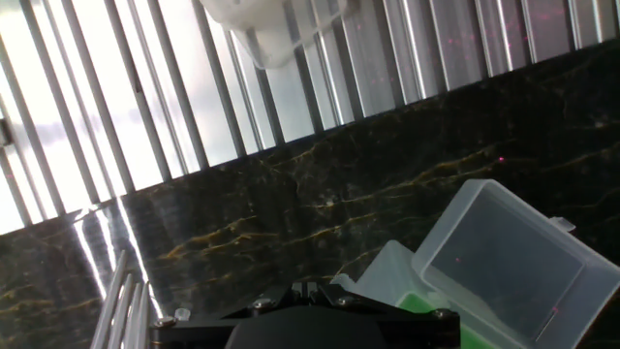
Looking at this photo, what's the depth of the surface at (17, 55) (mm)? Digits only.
425

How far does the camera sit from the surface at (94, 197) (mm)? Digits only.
447

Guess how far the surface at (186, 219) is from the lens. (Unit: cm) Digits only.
45

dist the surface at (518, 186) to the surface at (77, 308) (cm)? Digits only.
47

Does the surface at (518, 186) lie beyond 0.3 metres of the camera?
yes

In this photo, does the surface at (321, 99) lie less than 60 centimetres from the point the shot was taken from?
yes

